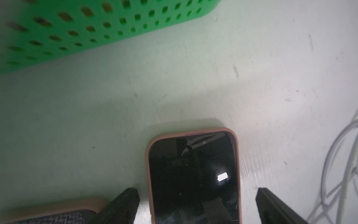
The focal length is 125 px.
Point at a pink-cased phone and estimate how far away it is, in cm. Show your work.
Location: (193, 174)
Edges: (147, 180), (239, 175)
Apparent size = sqrt((239 - 147)**2 + (180 - 175)**2) = 92 px
Physical size ~ 7.9 cm
Distance from the camera = focal length * physical size / apparent size = 125 * 7.9 / 92 = 10.7 cm
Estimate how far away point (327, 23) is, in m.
0.148
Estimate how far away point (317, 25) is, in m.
0.145
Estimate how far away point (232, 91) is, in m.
0.118
